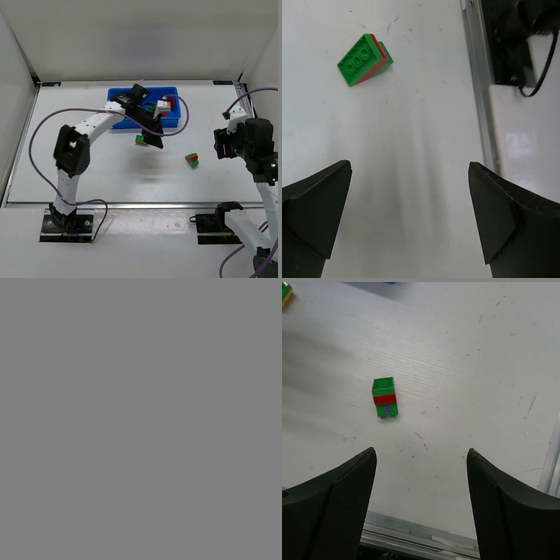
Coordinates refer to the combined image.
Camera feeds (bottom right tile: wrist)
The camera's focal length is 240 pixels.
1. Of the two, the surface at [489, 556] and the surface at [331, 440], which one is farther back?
surface at [331, 440]
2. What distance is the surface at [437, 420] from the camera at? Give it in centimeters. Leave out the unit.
39.9
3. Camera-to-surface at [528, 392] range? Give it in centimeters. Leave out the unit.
41.3
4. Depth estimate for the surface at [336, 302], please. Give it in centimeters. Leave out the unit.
39.3
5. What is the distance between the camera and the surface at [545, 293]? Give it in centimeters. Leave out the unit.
42.2
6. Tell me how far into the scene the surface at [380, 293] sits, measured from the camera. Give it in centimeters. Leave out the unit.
39.9
